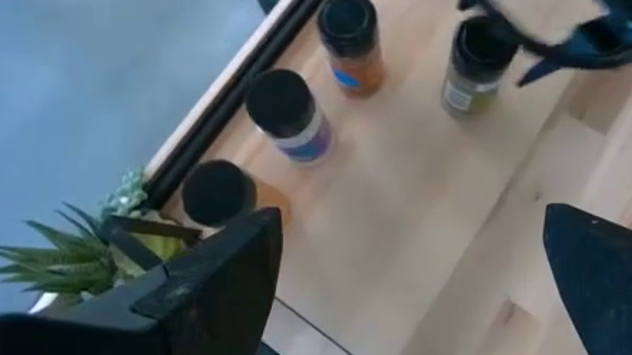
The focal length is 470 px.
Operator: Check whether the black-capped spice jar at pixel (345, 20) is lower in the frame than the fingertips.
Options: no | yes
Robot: no
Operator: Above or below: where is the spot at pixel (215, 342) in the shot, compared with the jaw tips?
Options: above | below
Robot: below
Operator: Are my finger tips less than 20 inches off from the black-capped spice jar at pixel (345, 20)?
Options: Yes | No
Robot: Yes
